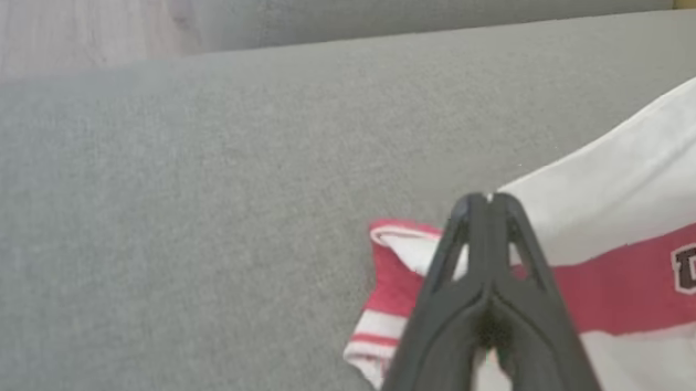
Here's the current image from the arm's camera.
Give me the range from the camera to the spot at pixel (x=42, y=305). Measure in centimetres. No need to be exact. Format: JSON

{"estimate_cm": 23}

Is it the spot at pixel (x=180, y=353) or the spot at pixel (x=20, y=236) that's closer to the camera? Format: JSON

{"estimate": "spot at pixel (x=180, y=353)"}

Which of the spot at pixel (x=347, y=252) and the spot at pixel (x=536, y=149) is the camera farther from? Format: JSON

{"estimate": "spot at pixel (x=536, y=149)"}

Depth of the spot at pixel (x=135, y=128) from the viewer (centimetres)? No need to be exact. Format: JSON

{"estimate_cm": 29}

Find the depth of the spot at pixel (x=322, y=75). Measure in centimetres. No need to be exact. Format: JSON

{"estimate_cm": 33}

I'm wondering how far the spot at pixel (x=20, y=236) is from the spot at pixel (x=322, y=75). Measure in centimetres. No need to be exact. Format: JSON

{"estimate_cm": 17}

